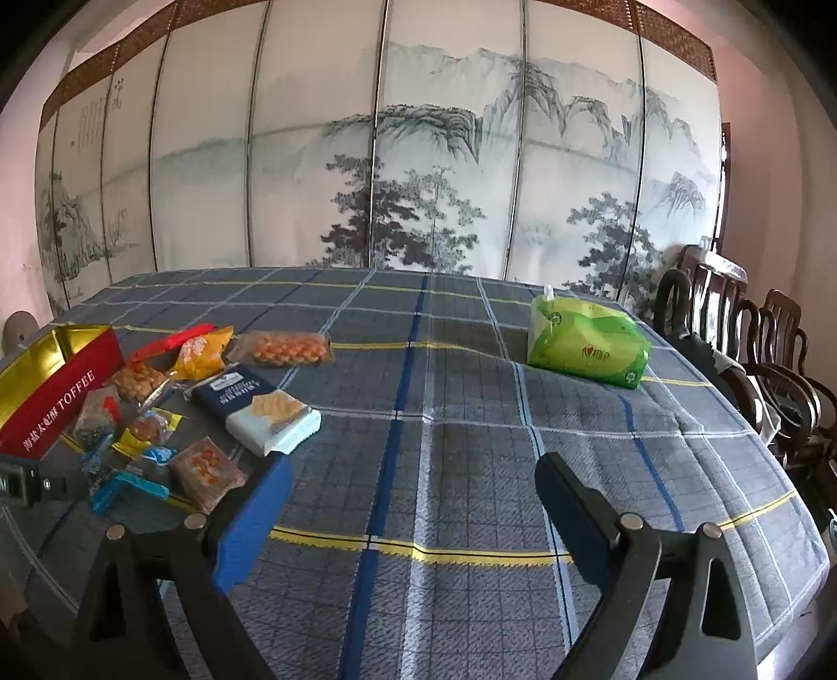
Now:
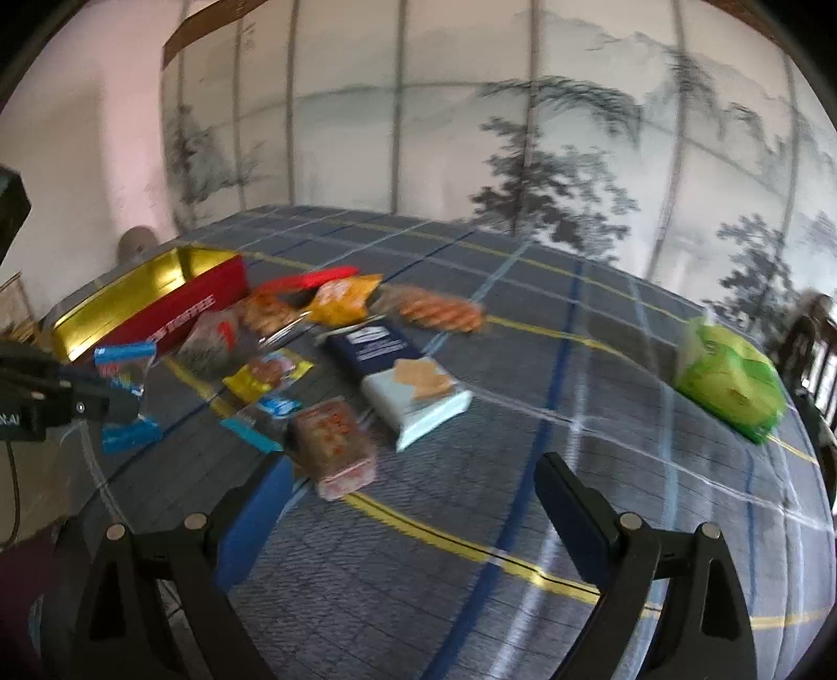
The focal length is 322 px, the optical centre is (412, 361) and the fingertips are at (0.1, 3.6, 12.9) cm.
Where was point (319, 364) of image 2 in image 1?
[191, 416]
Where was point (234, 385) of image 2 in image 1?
[122, 447]
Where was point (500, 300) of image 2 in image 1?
[347, 328]
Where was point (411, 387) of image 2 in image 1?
[268, 417]
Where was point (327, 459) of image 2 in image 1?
[204, 489]
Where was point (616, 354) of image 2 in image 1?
[461, 349]
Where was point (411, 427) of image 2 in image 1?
[272, 450]
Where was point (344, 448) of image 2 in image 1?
[217, 477]
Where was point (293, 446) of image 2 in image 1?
[178, 487]
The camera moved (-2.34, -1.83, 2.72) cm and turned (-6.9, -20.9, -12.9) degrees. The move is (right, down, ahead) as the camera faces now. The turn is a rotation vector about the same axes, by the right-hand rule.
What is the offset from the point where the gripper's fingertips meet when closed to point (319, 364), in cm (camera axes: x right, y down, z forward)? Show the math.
Same point in image 1: (191, 416)
Lens distortion: noticeable, but triangulation still works here
Corrected for the turn = (191, 416) rotated by (6.9, 20.9, 12.9) degrees = (333, 341)
Disparity in y = 341 - 364 = -23 px
Pixels from centre = 341 - 361 = -20 px
Depth = (focal length × move down - pixels from centre × move ahead) / disparity = (322 × (-1.83) - (-20) × 2.72) / (-23) = (-589.26 - (-54.4)) / (-23) = -534.86 / (-23) = 23.3 cm
Right of the camera ≈ -6.9 cm
Down from the camera ≈ 0.3 cm
Offset = (right, down, depth) - fingertips = (-6.9, 0.3, 23.3) - (0.1, 3.6, 12.9) = (-7.0, -3.3, 10.4) cm
Is that point where the fingertips would close? no
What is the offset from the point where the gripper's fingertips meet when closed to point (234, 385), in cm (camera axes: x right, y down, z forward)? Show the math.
Same point in image 1: (122, 447)
Lens distortion: too large to triangulate
Estimated depth ≈ 19.6 cm
Right of the camera ≈ -12.2 cm
Down from the camera ≈ 1.6 cm
Offset = (right, down, depth) - fingertips = (-12.2, 1.6, 19.6) - (0.1, 3.6, 12.9) = (-12.3, -2.0, 6.7) cm
Is that point where the fingertips would close? no
